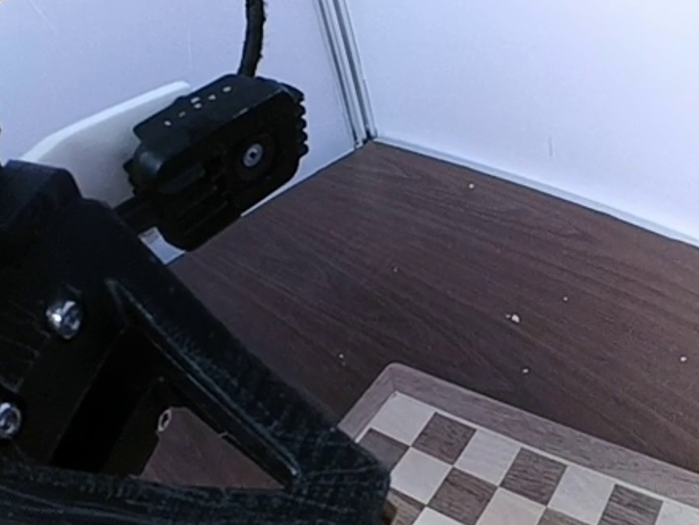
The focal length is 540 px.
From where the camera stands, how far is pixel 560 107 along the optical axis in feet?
1.692

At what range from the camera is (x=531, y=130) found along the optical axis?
0.564 m

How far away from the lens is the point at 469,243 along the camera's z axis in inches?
19.92

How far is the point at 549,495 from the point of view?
26.7 centimetres

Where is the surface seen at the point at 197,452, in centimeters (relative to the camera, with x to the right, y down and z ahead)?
(-11.3, 14.2, 37.4)

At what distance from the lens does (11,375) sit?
0.246 ft

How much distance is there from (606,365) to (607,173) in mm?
239

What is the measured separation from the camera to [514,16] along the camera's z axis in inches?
19.59

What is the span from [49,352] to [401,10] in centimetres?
63.0

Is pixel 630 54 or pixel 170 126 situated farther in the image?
pixel 630 54

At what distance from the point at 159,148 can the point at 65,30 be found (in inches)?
19.30

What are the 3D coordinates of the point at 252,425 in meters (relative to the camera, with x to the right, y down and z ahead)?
(-0.016, 0.027, 0.084)

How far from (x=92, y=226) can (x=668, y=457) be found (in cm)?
34.2

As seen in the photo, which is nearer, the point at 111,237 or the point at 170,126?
the point at 111,237

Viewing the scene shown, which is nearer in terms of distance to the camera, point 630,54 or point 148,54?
point 630,54

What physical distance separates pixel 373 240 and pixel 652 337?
0.936 feet

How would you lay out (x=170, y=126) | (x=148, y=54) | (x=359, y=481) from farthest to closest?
(x=148, y=54) → (x=170, y=126) → (x=359, y=481)

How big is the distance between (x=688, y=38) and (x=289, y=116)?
40.2cm

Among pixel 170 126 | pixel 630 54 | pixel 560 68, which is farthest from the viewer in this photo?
pixel 560 68

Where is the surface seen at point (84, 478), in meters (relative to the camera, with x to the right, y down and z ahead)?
(-0.040, 0.033, 0.071)

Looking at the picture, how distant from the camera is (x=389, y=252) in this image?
52.3 cm

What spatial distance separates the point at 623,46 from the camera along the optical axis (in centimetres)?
42.1

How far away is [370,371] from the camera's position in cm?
40.4
